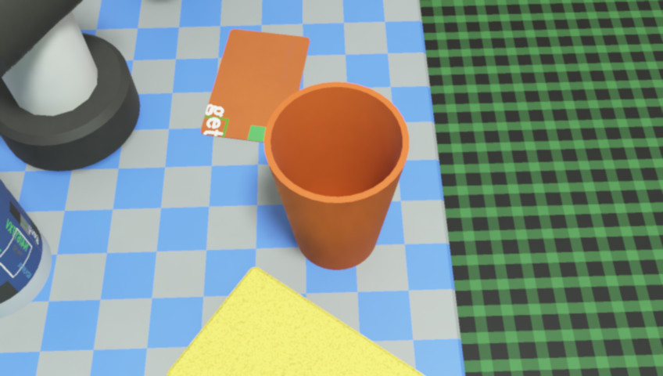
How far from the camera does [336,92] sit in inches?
13.91

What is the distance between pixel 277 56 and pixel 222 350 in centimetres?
21.2

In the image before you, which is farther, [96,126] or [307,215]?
[96,126]

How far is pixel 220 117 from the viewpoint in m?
0.46

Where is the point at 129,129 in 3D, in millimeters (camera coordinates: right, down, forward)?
(-121, -35, 441)

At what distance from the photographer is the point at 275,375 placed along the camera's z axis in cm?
33.7

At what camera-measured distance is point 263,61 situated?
47.7cm

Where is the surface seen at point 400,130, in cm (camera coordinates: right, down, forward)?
(3.2, -2.6, 33.8)

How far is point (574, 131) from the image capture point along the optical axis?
4.022 ft

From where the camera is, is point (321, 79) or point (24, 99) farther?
point (321, 79)

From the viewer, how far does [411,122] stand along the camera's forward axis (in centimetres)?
45.3

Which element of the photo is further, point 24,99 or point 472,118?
point 472,118

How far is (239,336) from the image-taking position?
0.35 m

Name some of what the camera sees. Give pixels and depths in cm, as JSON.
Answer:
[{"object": "card", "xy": [253, 82], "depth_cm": 46.8}]

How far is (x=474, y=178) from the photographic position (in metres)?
1.18

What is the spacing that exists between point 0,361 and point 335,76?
25.3 cm

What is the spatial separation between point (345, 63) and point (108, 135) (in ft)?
0.51
